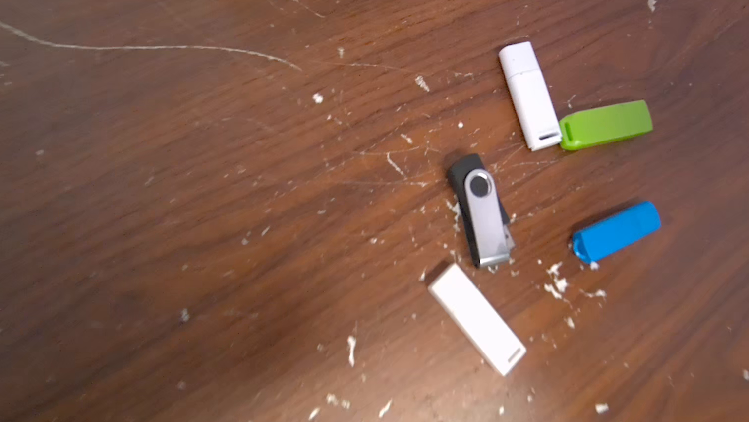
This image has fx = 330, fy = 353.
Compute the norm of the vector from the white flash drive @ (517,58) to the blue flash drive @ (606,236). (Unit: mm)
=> About 110 millimeters.
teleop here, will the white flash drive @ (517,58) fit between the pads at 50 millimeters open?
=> Yes
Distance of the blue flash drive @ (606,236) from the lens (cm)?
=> I'd estimate 19.2 centimeters.
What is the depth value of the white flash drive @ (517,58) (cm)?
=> The camera is 19.6 centimeters from the white flash drive @ (517,58).
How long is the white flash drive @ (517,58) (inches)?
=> Probably 2.4 inches.
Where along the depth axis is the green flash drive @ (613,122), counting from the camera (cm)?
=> The depth is 20.0 centimeters.
